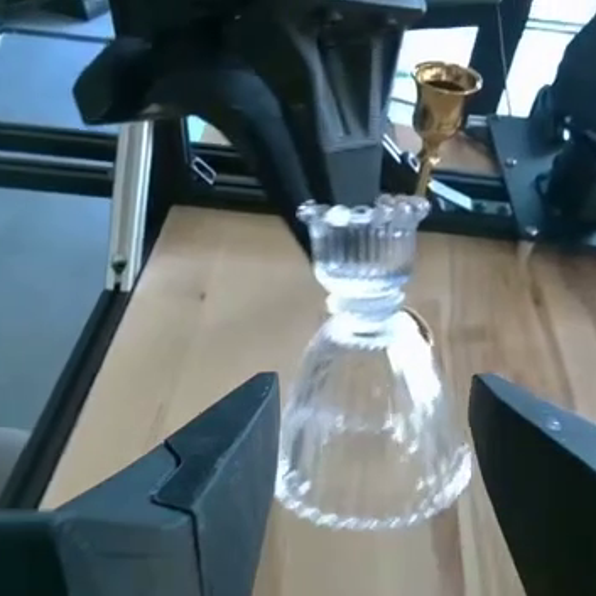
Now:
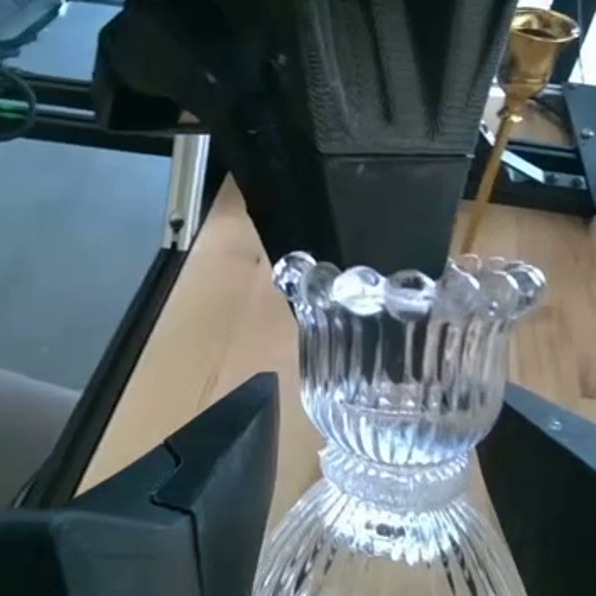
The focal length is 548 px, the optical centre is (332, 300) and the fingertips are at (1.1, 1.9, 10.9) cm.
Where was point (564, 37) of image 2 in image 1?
[470, 90]
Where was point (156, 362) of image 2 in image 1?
[104, 397]
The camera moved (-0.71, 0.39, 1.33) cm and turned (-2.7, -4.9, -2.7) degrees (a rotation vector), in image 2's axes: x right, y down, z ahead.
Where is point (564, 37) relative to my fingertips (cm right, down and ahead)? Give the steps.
In image 1: (470, 90)
Lens distortion: small, but the shift is too small to rely on once the turn is undone
Estimated depth ≈ 23.2 cm
Right of the camera ≈ 10.0 cm
Down from the camera ≈ -11.2 cm
Offset = (right, down, depth) - fingertips = (10.0, -11.2, 23.2) - (1.1, 1.9, 10.9) = (8.9, -13.1, 12.3) cm
Between the fingers? no
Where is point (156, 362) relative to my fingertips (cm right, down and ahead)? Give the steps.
In image 1: (104, 397)
Lens distortion: small
Corrected for the turn = (104, 397) rotated by (2.7, 4.9, 2.7) degrees = (155, 359)
Parallax in y = 359 - 362 = -3 px, too small to triangulate
Estimated depth ≈ 33.6 cm
Right of the camera = (x - centre x) · depth / focal length = (156 - 332) · 33.6 / 548 = -10.8 cm
Down from the camera = (y - centre y) · depth / focal length = (362 - 300) · 33.6 / 548 = 3.8 cm
Offset = (right, down, depth) - fingertips = (-10.8, 3.8, 33.6) - (1.1, 1.9, 10.9) = (-11.9, 1.9, 22.7) cm
Between the fingers? no
